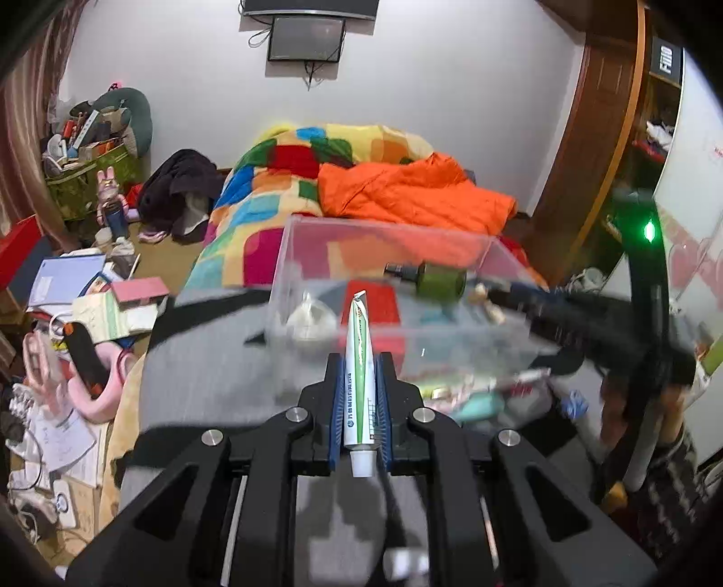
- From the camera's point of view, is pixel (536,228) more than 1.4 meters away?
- yes
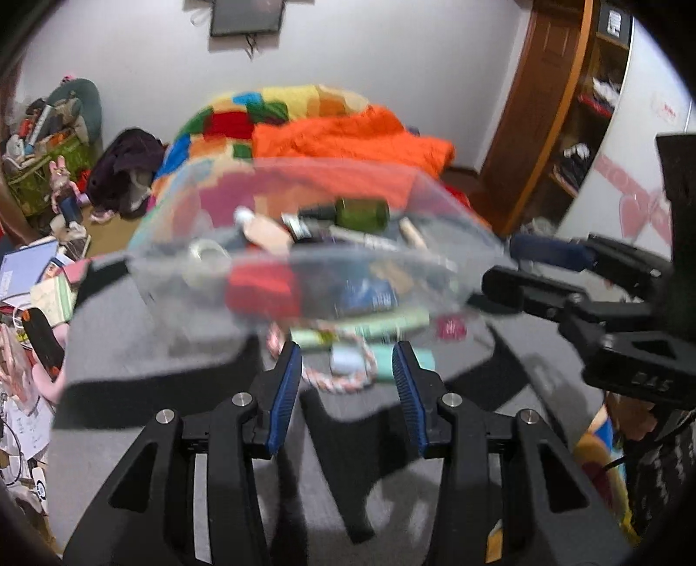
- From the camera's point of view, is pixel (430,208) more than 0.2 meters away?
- yes
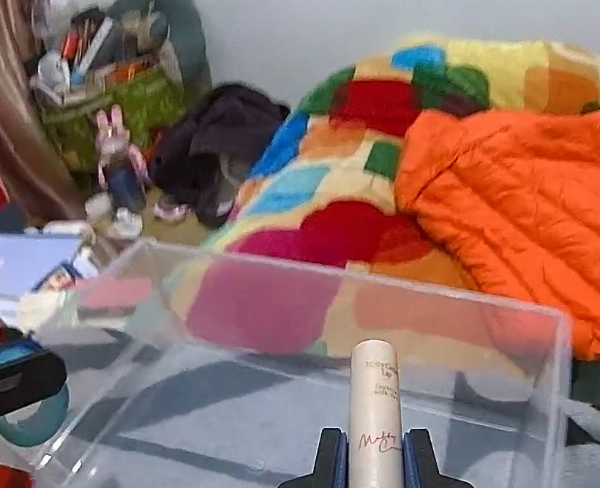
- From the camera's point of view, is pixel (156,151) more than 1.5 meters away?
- no
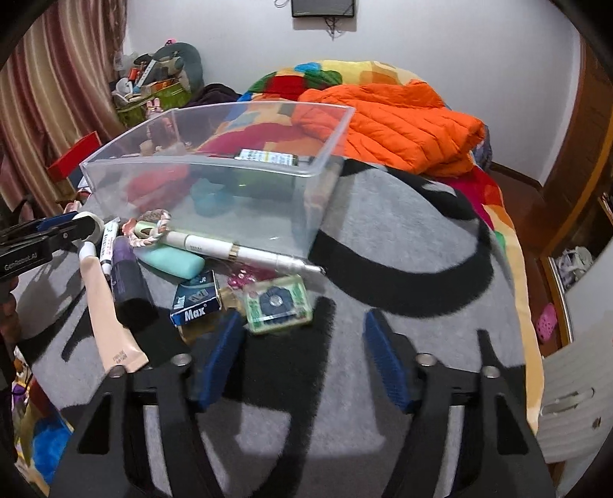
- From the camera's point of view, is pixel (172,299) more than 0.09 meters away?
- yes
